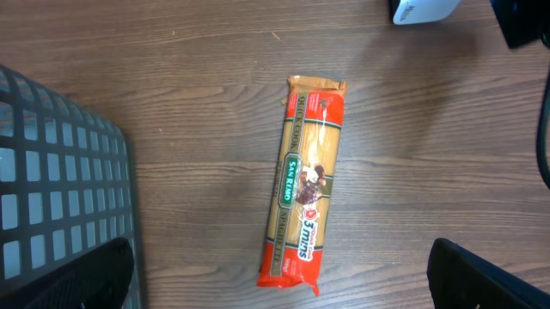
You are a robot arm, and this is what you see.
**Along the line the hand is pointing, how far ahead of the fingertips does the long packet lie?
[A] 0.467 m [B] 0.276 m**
[B] 0.276 m

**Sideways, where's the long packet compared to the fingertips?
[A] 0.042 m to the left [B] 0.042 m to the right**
[B] 0.042 m to the right

